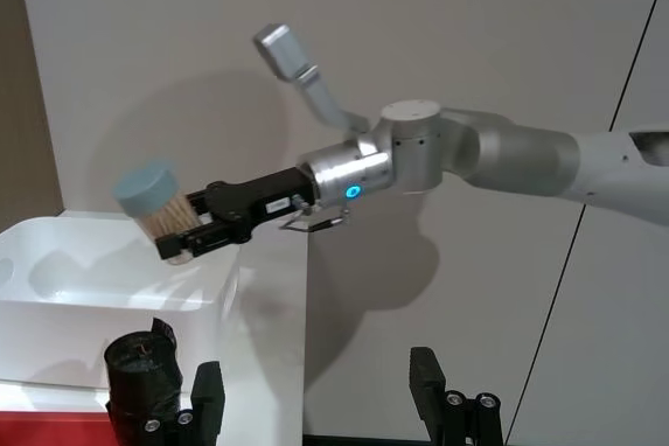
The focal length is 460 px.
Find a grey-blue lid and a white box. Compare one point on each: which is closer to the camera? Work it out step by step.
Grey-blue lid: pixel (144, 190), depth ≈ 36.1 cm
White box: pixel (34, 306), depth ≈ 43.8 cm
Compare the depths: 36.1 < 43.8
Closer: grey-blue lid
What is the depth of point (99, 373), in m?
0.47
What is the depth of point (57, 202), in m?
0.89
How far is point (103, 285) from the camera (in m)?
0.65
